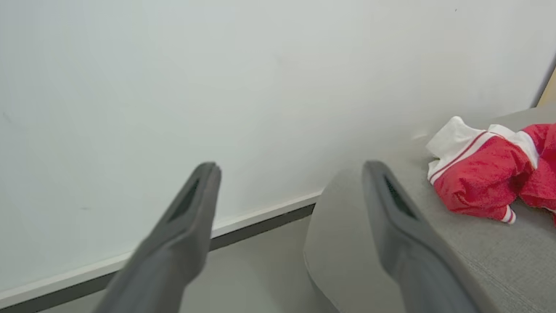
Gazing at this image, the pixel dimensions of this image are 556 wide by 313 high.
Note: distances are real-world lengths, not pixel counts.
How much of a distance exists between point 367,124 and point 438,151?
37.3 centimetres

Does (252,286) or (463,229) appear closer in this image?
(463,229)

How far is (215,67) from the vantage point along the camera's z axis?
0.565 m

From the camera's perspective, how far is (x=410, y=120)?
99.9 centimetres

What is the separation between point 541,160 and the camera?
17.43 inches

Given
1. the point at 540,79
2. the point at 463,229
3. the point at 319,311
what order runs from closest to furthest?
the point at 463,229 → the point at 319,311 → the point at 540,79

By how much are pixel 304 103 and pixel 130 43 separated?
1.190 feet

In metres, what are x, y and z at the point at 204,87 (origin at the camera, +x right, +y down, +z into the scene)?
(-0.122, -0.113, 0.574)

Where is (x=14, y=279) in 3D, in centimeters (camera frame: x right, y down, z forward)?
(-40.7, 19.0, 55.7)

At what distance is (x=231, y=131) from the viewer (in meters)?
0.655

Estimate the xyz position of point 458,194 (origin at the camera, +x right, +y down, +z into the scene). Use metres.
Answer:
(0.218, 0.046, 0.435)

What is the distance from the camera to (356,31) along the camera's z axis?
0.707 meters

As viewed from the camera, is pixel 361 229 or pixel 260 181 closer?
pixel 361 229

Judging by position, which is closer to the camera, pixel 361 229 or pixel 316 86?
pixel 361 229

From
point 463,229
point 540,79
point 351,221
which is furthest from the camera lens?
point 540,79

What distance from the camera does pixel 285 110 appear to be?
27.83 inches

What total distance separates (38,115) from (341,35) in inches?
20.91

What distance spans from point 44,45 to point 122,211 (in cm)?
29.9

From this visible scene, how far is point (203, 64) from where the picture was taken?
553 millimetres

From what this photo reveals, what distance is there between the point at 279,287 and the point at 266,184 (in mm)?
206

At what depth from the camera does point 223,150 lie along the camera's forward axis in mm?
669

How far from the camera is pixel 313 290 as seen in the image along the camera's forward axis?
72.7cm

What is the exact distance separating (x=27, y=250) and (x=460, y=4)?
1041 millimetres
